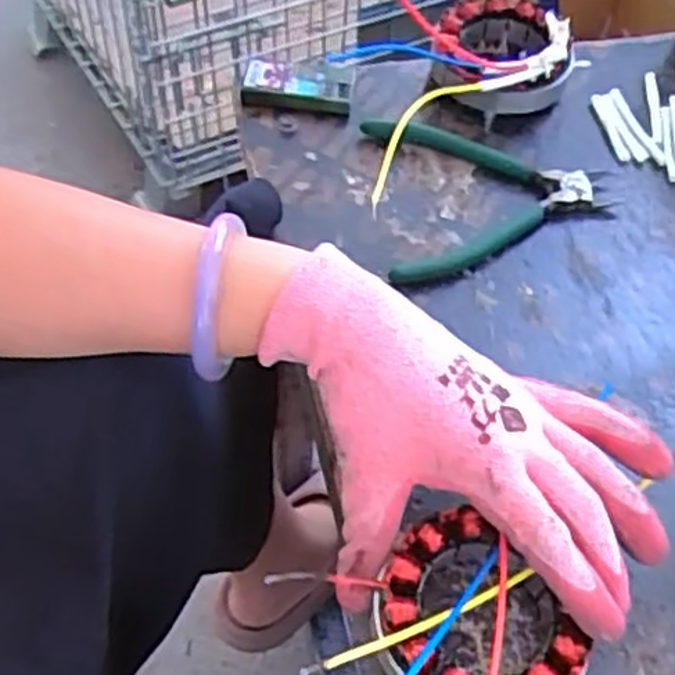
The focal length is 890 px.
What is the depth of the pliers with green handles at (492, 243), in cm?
51.5
